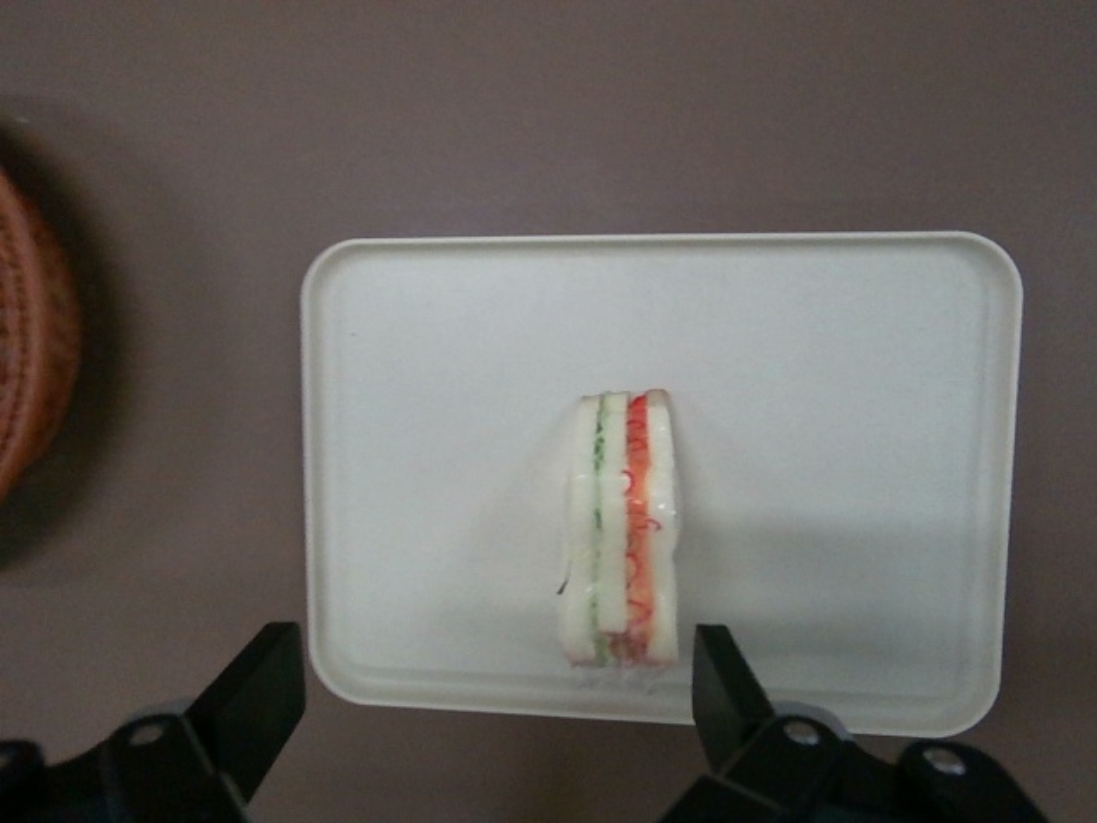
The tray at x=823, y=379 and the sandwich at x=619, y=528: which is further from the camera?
the tray
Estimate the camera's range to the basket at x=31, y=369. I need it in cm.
34.1 cm
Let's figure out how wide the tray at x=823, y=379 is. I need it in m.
0.271 m
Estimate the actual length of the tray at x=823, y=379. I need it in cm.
38.7 cm
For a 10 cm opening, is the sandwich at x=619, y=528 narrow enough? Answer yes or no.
yes
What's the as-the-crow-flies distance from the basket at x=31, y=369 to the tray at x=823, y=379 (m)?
0.414 m
